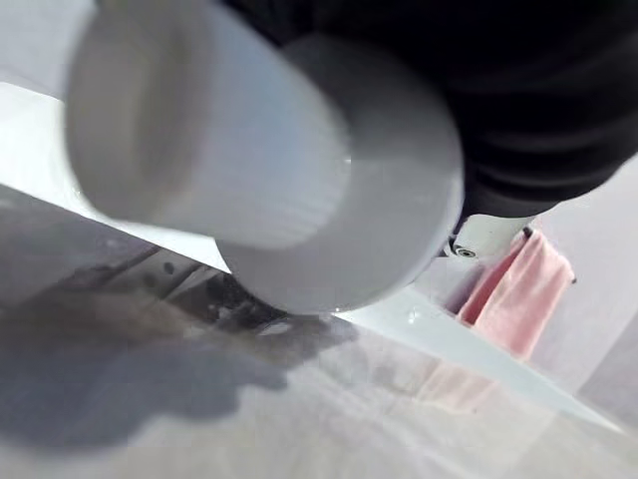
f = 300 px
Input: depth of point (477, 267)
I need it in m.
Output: Approximately 0.622 metres.
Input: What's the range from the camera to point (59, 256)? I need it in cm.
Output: It's 14.1 centimetres away.
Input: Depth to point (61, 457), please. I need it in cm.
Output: About 10.0 centimetres from the camera.
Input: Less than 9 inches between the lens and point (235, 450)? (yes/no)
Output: yes
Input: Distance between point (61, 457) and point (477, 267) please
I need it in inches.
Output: Around 26.0 inches, point to point.
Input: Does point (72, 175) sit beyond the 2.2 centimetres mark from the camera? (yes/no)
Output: yes
